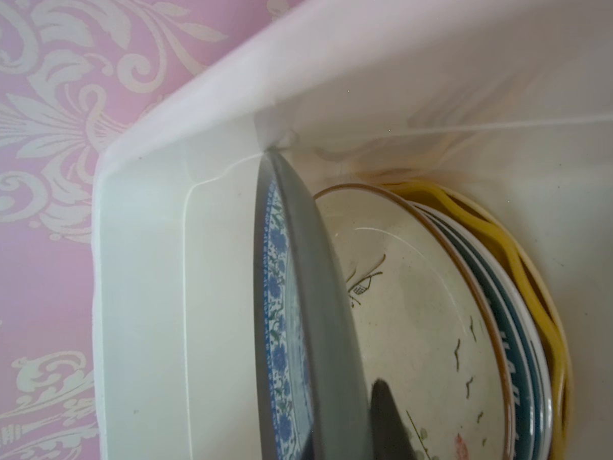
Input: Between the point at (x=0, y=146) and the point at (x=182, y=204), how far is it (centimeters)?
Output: about 10.5 centimeters
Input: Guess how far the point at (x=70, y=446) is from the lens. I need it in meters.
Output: about 0.413 meters
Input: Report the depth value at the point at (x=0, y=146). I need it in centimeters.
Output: about 22.7 centimeters
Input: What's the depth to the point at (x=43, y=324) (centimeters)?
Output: about 31.1 centimeters
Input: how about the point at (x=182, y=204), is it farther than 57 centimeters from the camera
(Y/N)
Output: N
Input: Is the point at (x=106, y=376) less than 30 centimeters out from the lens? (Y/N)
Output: Y
